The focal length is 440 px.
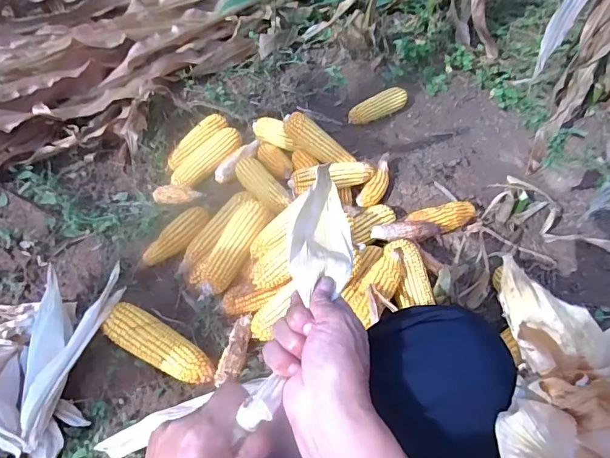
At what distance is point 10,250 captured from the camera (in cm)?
87.2

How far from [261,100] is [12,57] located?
0.588m

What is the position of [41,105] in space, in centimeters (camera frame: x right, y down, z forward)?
(-60.1, -28.2, 101.2)

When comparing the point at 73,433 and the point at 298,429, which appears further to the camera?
the point at 73,433

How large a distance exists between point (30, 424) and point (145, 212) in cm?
45.3

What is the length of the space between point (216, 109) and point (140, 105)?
7.22 inches

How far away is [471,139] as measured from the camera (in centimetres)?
126.0

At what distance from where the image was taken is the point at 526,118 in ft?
4.336

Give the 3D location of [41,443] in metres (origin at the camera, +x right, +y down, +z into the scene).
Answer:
(-0.395, 0.320, 0.664)

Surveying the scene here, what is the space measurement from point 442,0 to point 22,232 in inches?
57.12

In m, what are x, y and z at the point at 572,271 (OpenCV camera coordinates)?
(0.579, 0.091, 0.962)

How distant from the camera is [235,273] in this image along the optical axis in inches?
29.71

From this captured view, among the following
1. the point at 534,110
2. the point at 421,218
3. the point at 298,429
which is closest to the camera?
the point at 298,429

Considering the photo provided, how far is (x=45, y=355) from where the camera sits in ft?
2.314

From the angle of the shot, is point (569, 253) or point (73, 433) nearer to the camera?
point (73, 433)

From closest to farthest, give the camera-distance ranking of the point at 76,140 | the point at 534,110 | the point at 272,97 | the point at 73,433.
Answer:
1. the point at 73,433
2. the point at 76,140
3. the point at 272,97
4. the point at 534,110

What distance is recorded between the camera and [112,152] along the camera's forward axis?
3.478 feet

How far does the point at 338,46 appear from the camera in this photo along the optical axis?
1339mm

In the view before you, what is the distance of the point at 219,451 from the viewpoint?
0.969 feet

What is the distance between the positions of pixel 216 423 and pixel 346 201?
0.696 m

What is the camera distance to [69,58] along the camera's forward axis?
1108 millimetres

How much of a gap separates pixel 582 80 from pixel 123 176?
3.986 ft

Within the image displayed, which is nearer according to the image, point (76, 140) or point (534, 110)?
point (76, 140)
